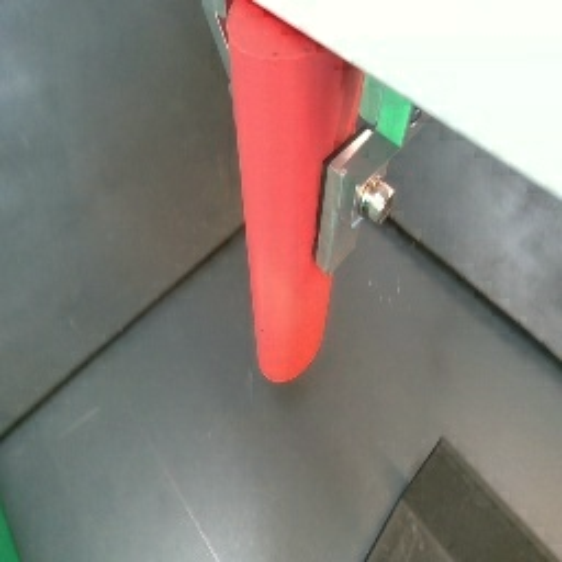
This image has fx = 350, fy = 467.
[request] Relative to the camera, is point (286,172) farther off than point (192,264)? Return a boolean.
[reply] false
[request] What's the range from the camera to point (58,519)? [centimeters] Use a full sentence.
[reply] The estimated depth of point (58,519) from the camera is 21.8 cm.
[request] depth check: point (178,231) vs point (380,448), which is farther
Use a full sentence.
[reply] Of point (178,231) and point (380,448), the more remote from the camera is point (178,231).
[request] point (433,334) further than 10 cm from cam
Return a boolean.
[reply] true
